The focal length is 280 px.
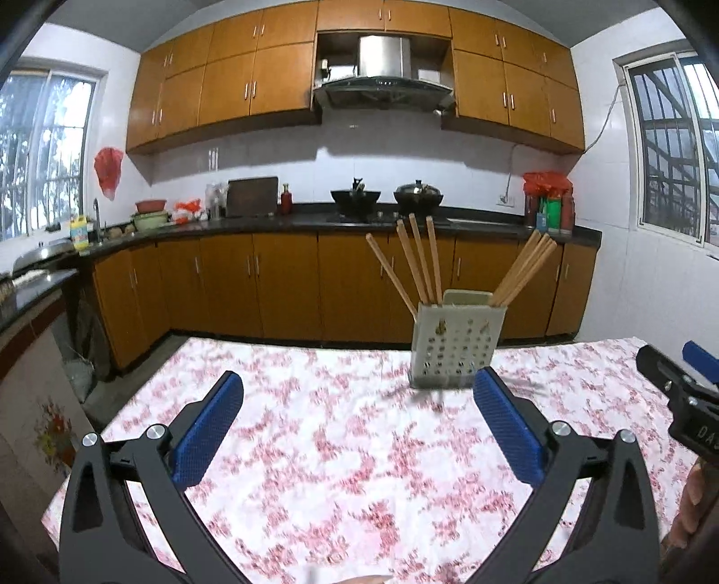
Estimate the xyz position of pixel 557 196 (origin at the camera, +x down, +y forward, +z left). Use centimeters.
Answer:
(-72.9, 162.0, -151.9)

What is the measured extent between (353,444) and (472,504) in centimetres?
16.4

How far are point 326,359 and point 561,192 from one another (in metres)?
2.17

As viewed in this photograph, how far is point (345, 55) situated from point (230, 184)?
1371 millimetres

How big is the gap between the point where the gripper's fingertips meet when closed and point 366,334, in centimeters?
155.7

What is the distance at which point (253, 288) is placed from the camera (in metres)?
1.58

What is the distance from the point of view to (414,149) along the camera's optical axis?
1.82m

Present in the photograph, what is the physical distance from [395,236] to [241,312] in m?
1.05

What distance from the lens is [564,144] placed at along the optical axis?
1.43m

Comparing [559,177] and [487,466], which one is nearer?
[487,466]

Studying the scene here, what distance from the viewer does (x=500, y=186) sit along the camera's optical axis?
6.153ft

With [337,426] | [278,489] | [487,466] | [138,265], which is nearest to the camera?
[278,489]

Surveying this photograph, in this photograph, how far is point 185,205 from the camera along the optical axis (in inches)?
73.16

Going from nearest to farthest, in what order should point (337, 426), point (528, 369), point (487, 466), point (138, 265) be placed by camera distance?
point (487, 466) → point (337, 426) → point (528, 369) → point (138, 265)

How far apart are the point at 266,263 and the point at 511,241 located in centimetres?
144.9

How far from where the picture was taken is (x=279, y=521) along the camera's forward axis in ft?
0.64

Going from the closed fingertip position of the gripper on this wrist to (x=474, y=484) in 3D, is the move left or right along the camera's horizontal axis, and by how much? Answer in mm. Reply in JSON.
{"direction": "right", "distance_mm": 131}

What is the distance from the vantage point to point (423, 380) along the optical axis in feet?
1.35

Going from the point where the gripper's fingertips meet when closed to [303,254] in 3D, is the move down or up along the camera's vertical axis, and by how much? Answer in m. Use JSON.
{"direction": "up", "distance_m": 0.242}

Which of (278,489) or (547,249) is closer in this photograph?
(278,489)

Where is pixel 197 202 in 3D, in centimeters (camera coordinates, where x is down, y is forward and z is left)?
(-73.1, 191.1, 131.5)

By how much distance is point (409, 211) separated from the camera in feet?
5.56

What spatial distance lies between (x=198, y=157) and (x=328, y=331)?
5.908 feet

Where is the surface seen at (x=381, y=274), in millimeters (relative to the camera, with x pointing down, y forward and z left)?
(-95, 1543, -129)

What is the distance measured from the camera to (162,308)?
1.61m

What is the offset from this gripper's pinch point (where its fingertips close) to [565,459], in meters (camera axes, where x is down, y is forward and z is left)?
(0.012, -0.080, -0.058)
